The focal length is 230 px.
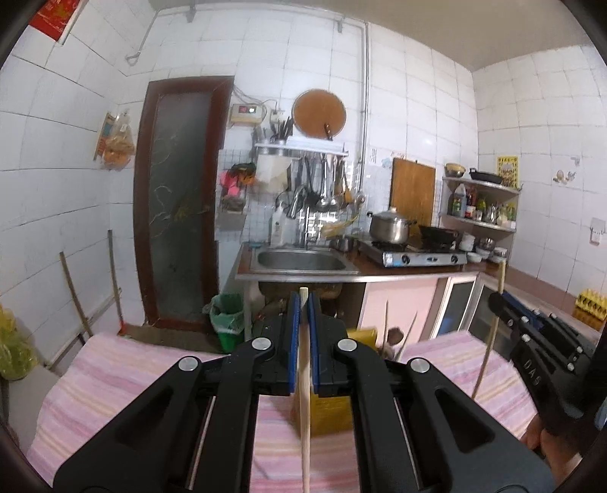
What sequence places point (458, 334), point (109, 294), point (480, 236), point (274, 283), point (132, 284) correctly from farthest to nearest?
point (480, 236), point (132, 284), point (109, 294), point (274, 283), point (458, 334)

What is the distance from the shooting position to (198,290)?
154.8cm

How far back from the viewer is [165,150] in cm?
129.5

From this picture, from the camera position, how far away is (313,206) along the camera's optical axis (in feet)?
4.592

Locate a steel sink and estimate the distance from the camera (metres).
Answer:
[302,262], 1.212 metres

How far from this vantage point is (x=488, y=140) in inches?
61.75

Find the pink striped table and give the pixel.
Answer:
[114,372]

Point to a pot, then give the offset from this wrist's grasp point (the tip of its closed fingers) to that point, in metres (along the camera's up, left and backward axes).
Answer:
[391, 228], offset (0.110, -0.490, -1.115)

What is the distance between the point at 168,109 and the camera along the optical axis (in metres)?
1.227

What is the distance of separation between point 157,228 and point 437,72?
270.4cm

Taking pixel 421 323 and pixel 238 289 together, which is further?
pixel 238 289

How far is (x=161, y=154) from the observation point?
1.294 m

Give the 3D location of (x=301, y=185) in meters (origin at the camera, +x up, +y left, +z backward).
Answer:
(0.329, 0.009, -1.341)

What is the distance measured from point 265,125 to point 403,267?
46.82 inches

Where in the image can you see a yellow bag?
(15,349)

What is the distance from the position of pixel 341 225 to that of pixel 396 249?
44.0 cm

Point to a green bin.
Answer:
(228, 315)

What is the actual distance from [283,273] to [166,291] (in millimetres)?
1080

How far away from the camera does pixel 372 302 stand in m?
1.159

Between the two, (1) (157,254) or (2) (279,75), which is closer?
(2) (279,75)

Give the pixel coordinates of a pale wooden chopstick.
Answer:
(304, 417)

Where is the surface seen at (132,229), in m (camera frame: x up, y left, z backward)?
(0.088, 1.213, -1.347)

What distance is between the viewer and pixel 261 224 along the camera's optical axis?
1.503 meters
